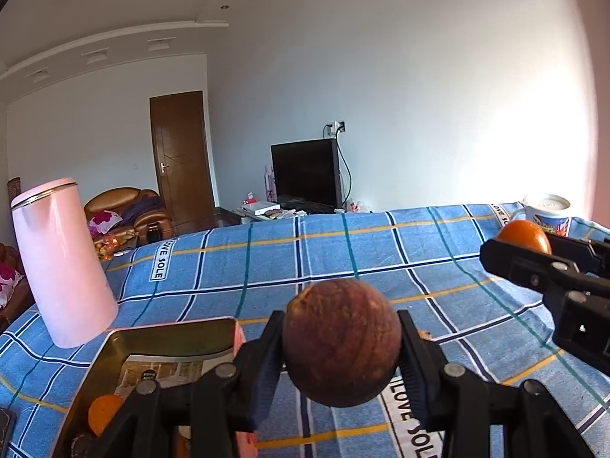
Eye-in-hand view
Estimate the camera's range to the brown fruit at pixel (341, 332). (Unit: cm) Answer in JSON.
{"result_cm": 8.3}
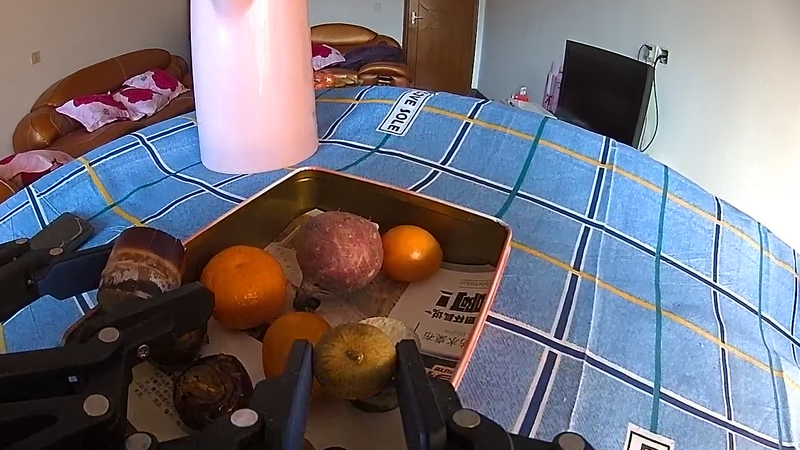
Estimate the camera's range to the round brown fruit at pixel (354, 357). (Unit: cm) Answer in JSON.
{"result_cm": 10.6}
